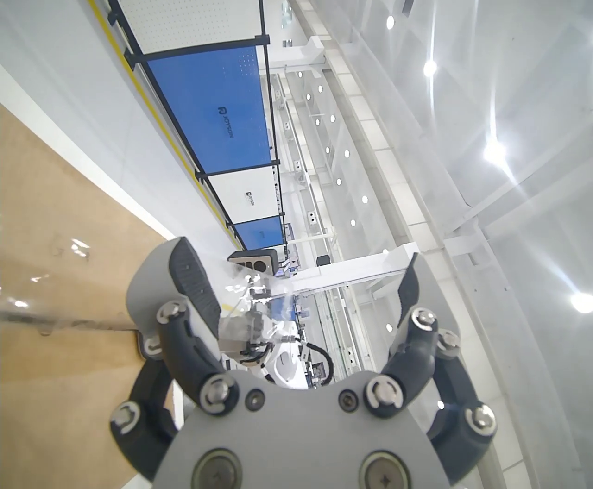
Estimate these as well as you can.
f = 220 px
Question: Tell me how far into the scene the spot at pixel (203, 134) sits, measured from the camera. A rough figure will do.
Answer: 2.5 meters.

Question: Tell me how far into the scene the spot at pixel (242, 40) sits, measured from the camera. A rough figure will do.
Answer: 1.8 meters.

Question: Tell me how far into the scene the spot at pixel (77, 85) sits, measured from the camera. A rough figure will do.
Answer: 1.1 meters.

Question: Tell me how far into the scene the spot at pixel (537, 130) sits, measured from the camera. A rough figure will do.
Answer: 3.3 meters.

